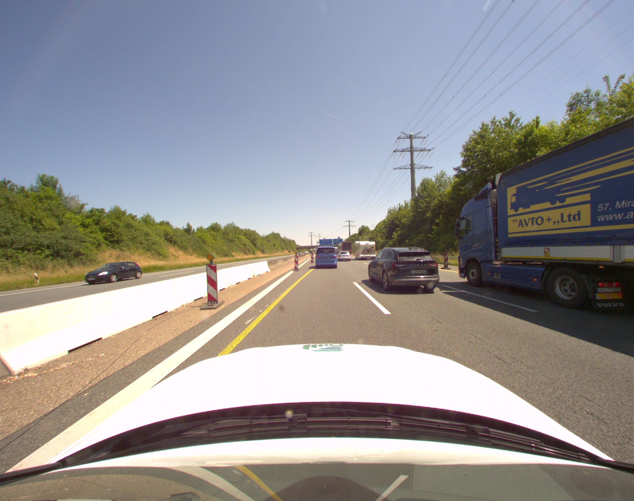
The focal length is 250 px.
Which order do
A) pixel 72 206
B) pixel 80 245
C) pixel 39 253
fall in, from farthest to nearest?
pixel 72 206 → pixel 80 245 → pixel 39 253

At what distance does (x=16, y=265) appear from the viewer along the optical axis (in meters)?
20.9

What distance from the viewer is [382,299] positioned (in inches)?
298

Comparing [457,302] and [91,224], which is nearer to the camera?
[457,302]

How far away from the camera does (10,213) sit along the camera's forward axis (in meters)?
22.4

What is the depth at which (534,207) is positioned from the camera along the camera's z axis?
7.11 metres

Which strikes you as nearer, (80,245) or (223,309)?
(223,309)

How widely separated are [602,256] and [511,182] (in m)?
3.38

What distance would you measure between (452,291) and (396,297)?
2462 millimetres

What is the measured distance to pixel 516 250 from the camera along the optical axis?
785 centimetres

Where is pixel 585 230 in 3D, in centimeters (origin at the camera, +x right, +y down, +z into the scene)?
(619, -45, 574)

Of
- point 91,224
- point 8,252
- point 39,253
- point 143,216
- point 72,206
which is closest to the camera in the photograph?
point 8,252

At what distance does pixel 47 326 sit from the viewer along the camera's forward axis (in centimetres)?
388

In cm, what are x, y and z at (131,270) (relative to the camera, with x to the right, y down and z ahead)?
(-1450, 154, 1986)

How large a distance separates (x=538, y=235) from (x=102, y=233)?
140ft

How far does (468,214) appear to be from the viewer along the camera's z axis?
1050 centimetres

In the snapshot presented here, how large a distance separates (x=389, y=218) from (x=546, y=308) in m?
64.0

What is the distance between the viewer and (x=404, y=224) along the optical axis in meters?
57.4

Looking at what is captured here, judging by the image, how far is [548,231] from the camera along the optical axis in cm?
670

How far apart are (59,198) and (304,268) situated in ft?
131

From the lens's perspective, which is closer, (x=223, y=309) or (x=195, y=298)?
(x=223, y=309)

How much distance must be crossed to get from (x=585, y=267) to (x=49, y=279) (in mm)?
30793

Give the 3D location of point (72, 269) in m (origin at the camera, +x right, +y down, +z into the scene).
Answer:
(-23.82, 1.87, 24.85)
